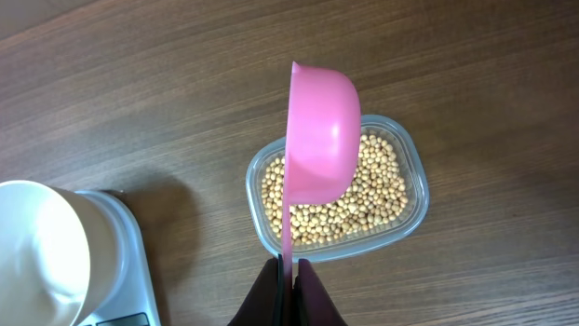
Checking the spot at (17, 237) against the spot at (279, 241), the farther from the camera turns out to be the spot at (17, 237).
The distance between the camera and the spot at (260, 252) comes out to 35.3 centimetres.
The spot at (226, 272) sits 35.7 centimetres from the camera.
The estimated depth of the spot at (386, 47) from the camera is 35.4 centimetres.
